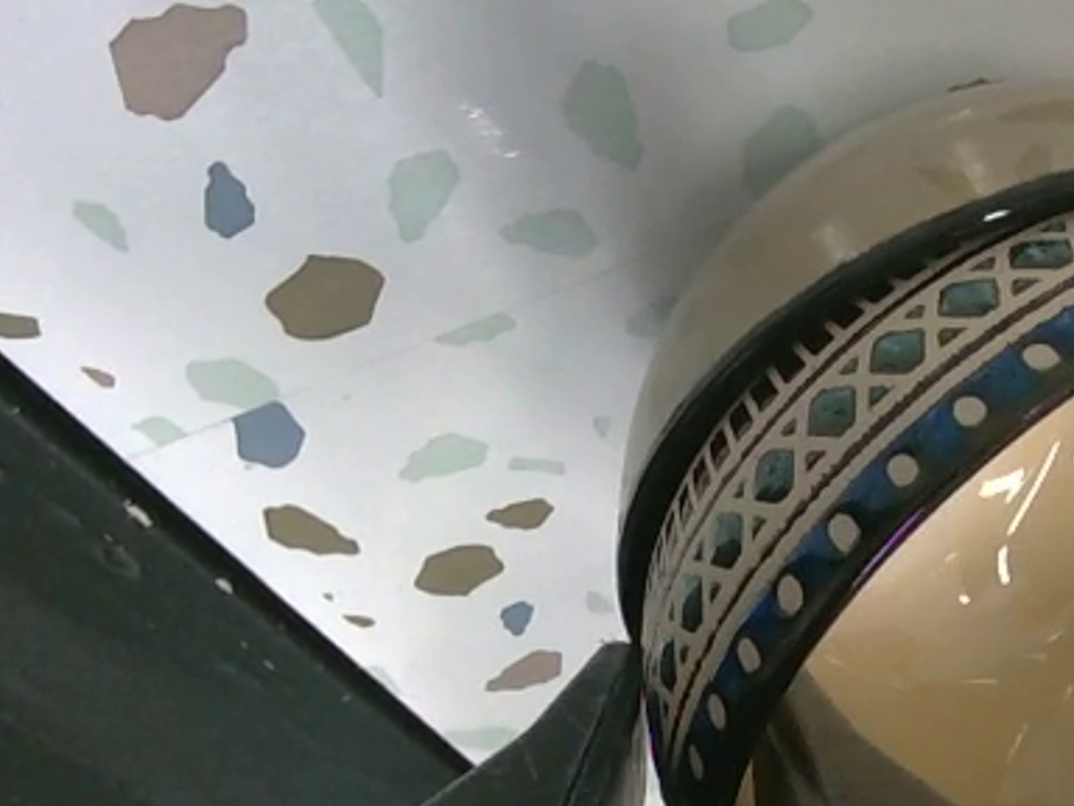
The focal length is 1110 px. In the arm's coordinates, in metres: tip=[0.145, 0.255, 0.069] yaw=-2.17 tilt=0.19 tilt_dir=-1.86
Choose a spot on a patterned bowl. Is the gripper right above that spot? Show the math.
Patterned bowl: at (997, 521)
Spot straight below the gripper: (634, 364)
Error right in the picture ≈ 0.051 m
Error up in the picture ≈ -0.004 m
Picture right, in the arm's axes = (cos(yaw), sin(yaw)) = (cos(-2.17), sin(-2.17)) = (-0.564, -0.826)
Picture up, in the arm's axes = (-sin(yaw), cos(yaw)) = (0.826, -0.564)
Move = error right × picture right + error up × picture up = 0.051 × (-0.564, -0.826) + (-0.004) × (0.826, -0.564) = (-0.032, -0.040) m
Target = tip + move = (0.145, 0.255) + (-0.032, -0.040) = (0.113, 0.215) m
Distance to move = √((-0.032)² + (-0.040)²) = 0.051 m
Lined up (within 0.02 m)? 0.051 ≥ 0.02, so no
